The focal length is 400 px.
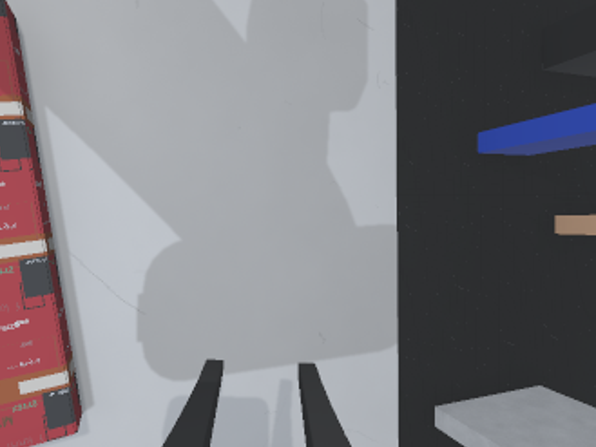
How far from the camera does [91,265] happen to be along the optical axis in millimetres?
178

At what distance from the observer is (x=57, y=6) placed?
17.2 centimetres

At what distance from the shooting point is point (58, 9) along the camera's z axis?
0.565 ft

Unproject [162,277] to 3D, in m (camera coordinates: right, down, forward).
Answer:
(-0.068, 0.027, 0.192)

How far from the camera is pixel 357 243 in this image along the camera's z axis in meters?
0.237

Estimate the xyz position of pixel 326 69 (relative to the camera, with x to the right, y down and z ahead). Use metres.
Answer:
(0.015, -0.087, 0.228)

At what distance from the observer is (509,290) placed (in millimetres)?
1582

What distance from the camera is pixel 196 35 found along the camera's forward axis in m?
0.198

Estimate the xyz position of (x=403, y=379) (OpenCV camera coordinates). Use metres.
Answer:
(0.353, 0.532, 1.391)

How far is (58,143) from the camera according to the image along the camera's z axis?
17.2cm

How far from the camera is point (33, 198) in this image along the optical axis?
153 millimetres

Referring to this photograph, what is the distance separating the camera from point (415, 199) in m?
1.404
